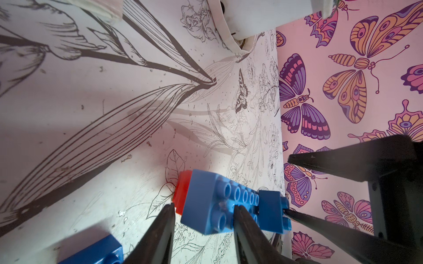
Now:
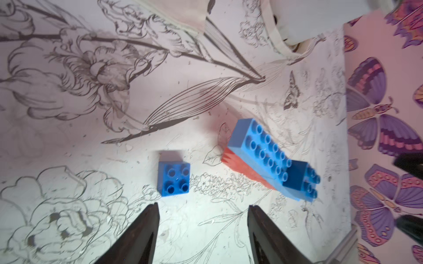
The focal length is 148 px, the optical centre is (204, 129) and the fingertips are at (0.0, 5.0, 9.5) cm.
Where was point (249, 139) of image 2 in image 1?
[216, 210]
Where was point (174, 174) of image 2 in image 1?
out of view
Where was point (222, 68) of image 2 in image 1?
[162, 74]
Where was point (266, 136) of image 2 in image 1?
[236, 189]
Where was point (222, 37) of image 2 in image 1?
[158, 26]
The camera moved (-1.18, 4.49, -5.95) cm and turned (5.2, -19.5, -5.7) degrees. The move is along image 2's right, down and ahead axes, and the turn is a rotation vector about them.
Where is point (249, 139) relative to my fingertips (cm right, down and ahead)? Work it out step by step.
Match in image 1: (216, 210)
Lens distortion: small
Corrected for the turn = (216, 210) rotated by (-5.2, 19.5, 5.7) degrees = (262, 240)
Parallax in y = 240 - 139 = 101 px
Pixels from centre = 240 - 129 = 111 px
Depth = (focal length × move down - pixels from centre × move ahead) / parallax = (148 × 4.49 - 111 × (-5.95)) / 101 = (664.52 - (-660.45)) / 101 = 1324.97 / 101 = 13.1 cm
Right of the camera = (x - centre x) × depth / focal length = (249 - 204) × 13.1 / 148 = 4.0 cm
Down from the camera = (y - centre y) × depth / focal length = (139 - 129) × 13.1 / 148 = 0.9 cm
From the fingertips = (right, down, depth) - fingertips = (4.0, 0.9, 13.1) - (0.0, 5.0, 9.5) = (4.0, -4.1, 3.6) cm
Between the fingers? no
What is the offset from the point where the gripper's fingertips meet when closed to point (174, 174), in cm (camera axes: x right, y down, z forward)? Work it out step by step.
Match in image 1: out of view, so can't triangulate
Depth ≈ 15.7 cm
Right of the camera ≈ -3.2 cm
Down from the camera ≈ 4.4 cm
From the fingertips = (right, down, depth) - fingertips = (-3.2, 4.4, 15.7) - (0.0, 5.0, 9.5) = (-3.2, -0.6, 6.2) cm
Between the fingers? no
